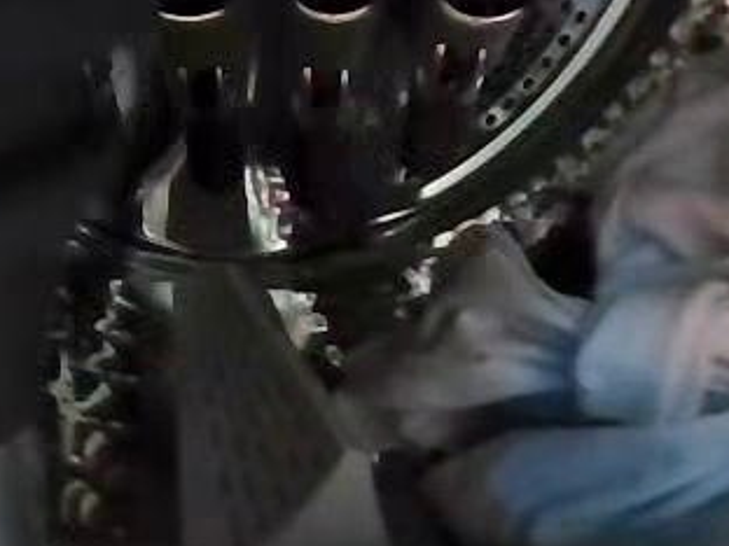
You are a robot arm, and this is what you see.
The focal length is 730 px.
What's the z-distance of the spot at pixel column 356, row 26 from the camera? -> 129 mm
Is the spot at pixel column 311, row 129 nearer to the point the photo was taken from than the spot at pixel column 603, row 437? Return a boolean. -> True
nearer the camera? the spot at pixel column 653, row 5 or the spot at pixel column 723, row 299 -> The spot at pixel column 723, row 299
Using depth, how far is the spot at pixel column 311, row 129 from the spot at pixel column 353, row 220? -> 327 mm
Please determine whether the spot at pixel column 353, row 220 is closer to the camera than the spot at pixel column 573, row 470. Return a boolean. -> False
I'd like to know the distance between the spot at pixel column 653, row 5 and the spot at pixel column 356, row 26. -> 463 mm
